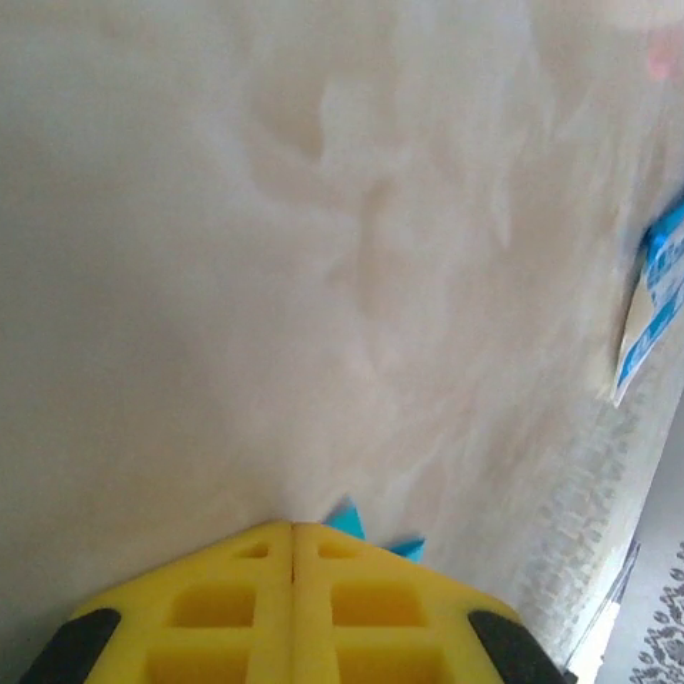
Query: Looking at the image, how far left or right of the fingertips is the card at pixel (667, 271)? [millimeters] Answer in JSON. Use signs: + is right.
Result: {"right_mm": 169}
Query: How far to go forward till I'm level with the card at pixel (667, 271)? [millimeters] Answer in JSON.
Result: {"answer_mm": 173}
